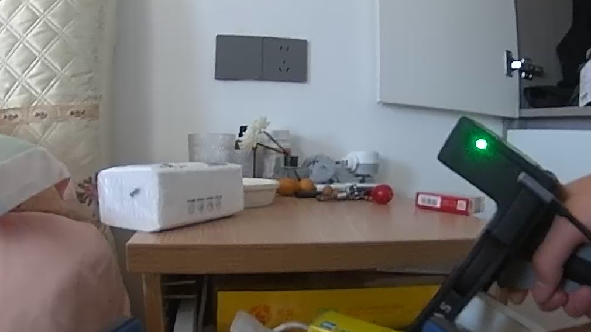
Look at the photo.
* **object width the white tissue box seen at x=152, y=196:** 59 mm
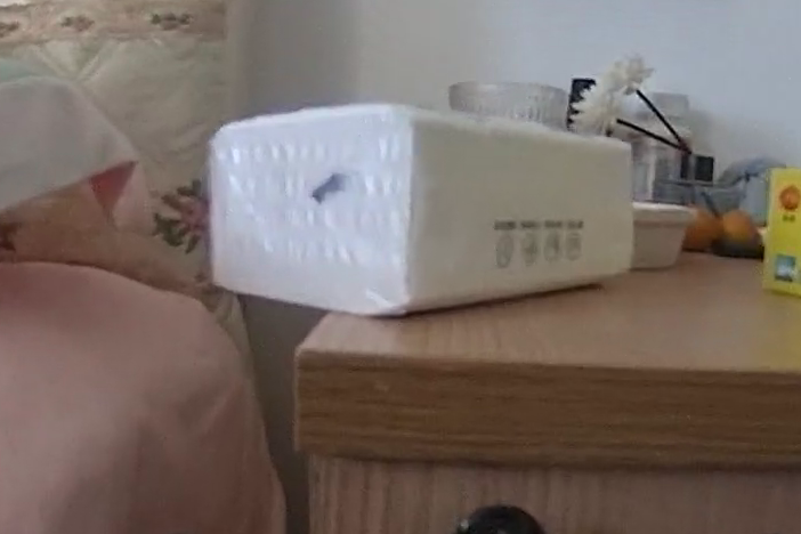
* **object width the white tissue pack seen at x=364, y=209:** 55 mm
